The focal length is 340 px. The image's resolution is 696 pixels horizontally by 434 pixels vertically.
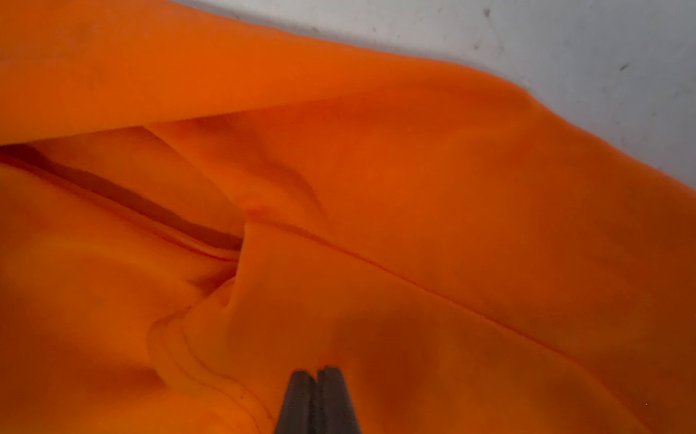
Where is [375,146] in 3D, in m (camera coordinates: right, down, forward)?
(0.009, -0.025, 0.125)

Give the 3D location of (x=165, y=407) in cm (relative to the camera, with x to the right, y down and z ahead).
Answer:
(-7.2, 6.9, 13.2)

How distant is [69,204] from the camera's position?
115 mm

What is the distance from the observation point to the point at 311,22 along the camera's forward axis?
0.12 meters

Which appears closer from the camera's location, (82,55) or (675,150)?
(82,55)

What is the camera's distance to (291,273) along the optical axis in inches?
5.06

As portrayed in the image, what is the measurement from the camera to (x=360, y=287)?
0.436 ft

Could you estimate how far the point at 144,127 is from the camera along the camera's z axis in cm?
11.8

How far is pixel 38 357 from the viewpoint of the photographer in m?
0.12

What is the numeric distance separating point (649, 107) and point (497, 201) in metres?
0.06

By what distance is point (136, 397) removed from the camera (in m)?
0.13

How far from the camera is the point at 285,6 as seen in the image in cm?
11.6

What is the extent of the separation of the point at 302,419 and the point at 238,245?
0.07 m

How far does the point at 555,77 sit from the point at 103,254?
17.4 cm

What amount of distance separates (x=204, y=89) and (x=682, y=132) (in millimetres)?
170

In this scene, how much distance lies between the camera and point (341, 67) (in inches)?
4.63

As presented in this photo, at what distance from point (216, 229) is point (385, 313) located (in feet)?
0.23

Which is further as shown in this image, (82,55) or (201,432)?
(201,432)

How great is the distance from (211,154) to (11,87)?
7.2 centimetres

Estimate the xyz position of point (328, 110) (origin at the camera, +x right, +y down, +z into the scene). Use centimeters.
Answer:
(-0.7, -3.7, 12.3)
